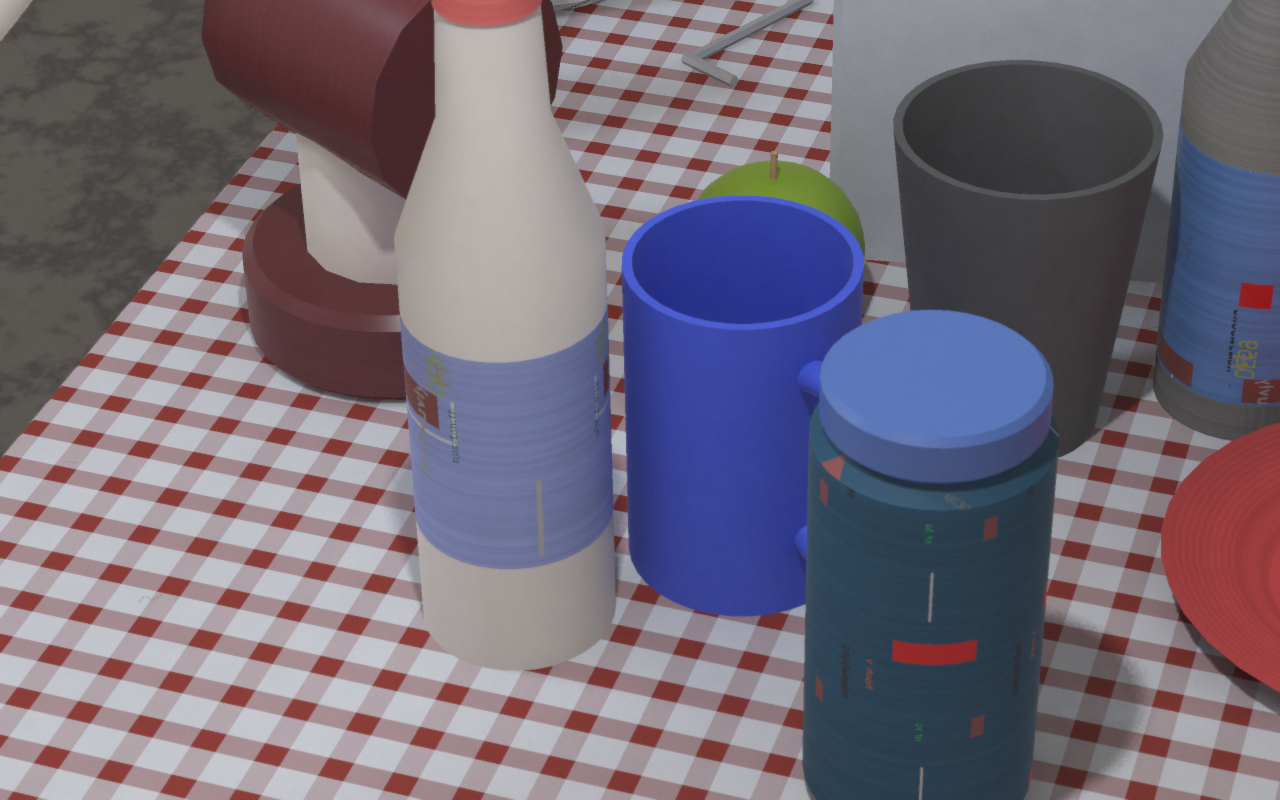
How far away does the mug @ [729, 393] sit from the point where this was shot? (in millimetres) 878 millimetres.
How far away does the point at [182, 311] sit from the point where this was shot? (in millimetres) 1068 millimetres.
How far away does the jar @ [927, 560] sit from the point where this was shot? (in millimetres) 779 millimetres.
